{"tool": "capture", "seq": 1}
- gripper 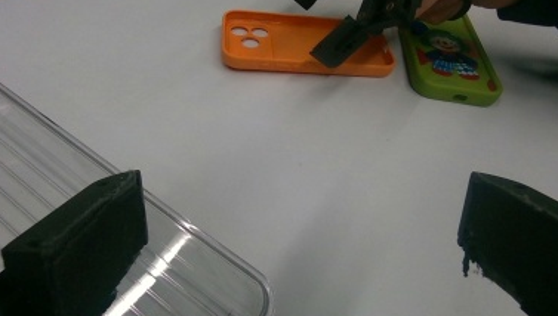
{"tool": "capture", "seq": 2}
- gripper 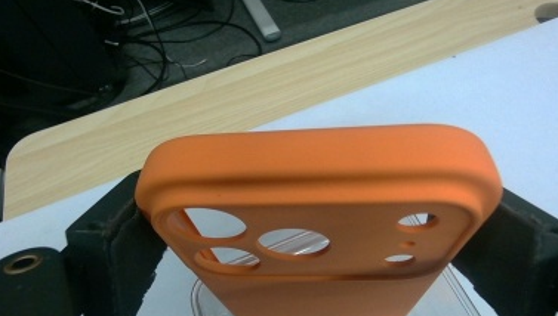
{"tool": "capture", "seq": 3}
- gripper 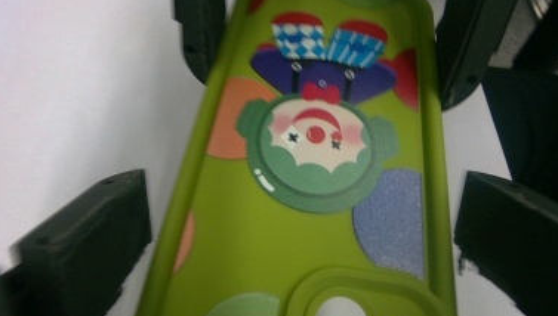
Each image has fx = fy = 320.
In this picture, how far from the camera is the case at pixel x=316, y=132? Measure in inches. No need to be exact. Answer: 3 in
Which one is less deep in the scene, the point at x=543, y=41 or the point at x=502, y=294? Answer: the point at x=502, y=294
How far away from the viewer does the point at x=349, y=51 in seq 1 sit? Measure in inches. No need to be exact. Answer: 9 in
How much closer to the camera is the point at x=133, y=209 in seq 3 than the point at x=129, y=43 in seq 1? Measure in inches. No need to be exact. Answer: 7 in
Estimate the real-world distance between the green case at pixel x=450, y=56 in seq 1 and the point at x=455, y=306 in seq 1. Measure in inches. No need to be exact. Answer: 9 in
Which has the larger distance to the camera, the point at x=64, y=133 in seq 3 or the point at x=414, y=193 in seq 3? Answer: the point at x=64, y=133 in seq 3
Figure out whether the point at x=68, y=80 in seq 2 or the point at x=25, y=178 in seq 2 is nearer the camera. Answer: the point at x=25, y=178 in seq 2
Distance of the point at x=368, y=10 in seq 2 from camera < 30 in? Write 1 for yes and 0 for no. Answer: 0
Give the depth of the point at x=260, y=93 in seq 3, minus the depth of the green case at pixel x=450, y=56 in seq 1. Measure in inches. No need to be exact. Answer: -8 in
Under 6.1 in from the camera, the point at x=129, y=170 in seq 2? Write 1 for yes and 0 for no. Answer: 0
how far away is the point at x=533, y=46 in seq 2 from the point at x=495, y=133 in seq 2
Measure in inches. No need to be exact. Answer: 4 in
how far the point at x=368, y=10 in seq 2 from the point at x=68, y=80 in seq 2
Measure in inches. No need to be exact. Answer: 47 in
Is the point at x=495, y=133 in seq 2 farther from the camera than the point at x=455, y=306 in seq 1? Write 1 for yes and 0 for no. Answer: 1
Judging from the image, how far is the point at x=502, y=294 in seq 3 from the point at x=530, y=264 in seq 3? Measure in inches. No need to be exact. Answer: 4 in
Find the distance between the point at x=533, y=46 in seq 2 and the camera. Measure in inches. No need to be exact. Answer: 11 in
